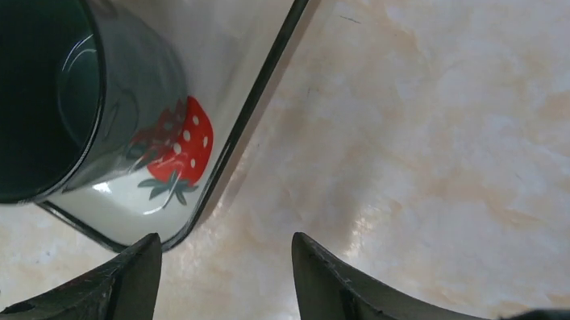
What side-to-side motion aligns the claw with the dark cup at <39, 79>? 3.9 inches to the left.
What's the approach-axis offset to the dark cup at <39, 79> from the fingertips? 3.2 inches.
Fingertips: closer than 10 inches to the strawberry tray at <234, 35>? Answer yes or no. Yes.
